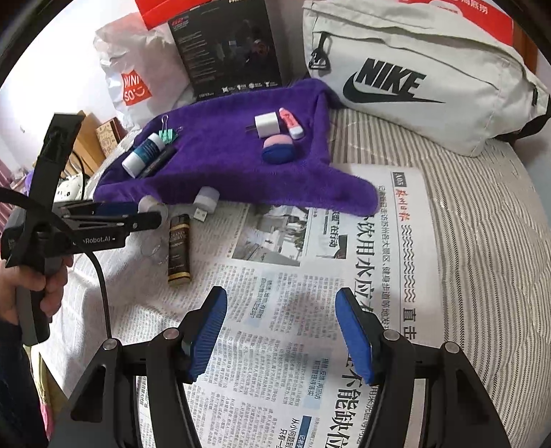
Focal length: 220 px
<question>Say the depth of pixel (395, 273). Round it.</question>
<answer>15 cm, roughly.</answer>
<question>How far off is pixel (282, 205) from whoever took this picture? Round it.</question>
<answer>21 cm, roughly.</answer>
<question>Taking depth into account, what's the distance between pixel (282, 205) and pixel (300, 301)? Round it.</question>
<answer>10 cm or so.</answer>
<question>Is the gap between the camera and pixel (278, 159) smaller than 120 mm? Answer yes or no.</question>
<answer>No</answer>
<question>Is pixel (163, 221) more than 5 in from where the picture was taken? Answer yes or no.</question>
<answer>Yes</answer>
